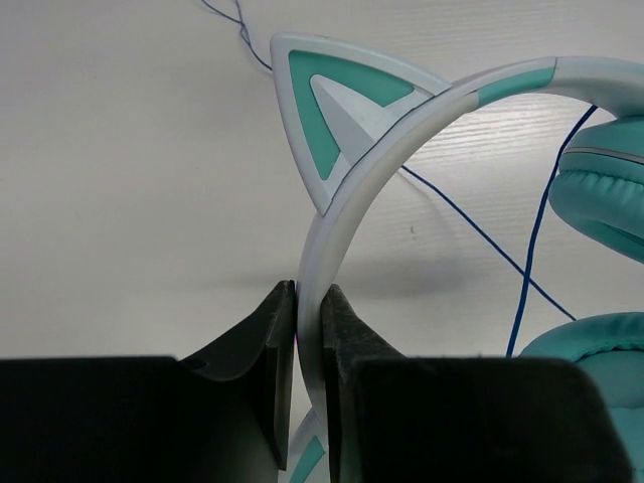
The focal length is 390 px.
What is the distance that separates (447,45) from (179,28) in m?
0.238

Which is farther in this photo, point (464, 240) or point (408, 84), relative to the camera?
point (464, 240)

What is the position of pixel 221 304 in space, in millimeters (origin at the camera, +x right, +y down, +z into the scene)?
(-90, 50, 345)

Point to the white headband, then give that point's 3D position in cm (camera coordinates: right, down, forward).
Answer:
[342,215], at (0.5, -1.0, 12.2)

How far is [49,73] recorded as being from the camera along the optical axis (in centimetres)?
35.9

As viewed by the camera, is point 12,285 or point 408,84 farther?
point 12,285

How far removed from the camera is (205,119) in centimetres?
34.8

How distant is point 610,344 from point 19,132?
1.547 ft

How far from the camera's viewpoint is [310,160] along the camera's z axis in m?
0.122

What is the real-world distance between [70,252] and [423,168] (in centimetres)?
32.4

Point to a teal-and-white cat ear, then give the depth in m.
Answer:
[332, 101], 0.121 m

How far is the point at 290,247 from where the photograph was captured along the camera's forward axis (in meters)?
0.341

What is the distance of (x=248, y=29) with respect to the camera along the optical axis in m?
0.347

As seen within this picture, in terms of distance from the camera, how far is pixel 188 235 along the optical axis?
0.348 metres

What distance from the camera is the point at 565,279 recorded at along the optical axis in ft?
1.067

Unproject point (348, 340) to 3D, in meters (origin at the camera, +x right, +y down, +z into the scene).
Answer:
(0.005, 0.021, 0.089)

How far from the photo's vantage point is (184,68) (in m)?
0.350

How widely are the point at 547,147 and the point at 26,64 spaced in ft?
1.549
